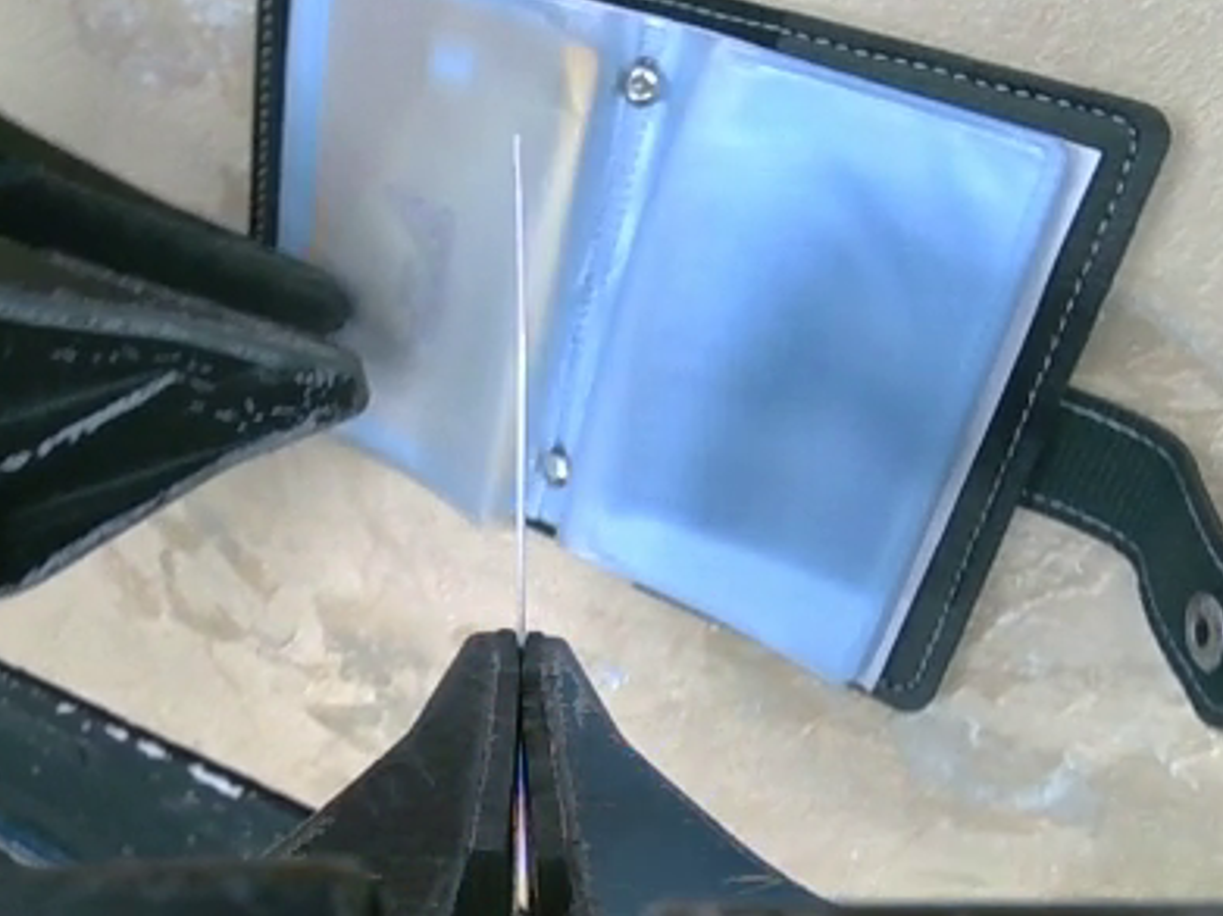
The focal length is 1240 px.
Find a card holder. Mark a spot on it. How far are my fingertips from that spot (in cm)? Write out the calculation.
Where the fingertips would meet: pixel (523, 664), depth ≈ 14.9 cm
Card holder: pixel (827, 248), depth ≈ 19.1 cm
Ahead = object depth - fingertip depth = 19.1 - 14.9 = 4.2 cm
Right of the fingertips ≈ 4.7 cm
Down from the fingertips ≈ -5.9 cm
Straight-line distance = √(ahead² + right² + down²) = √(4.2² + 4.7² + (-5.9)²) = 8.6 cm
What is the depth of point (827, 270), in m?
0.19
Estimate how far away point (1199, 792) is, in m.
0.20
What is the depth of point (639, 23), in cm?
19.3
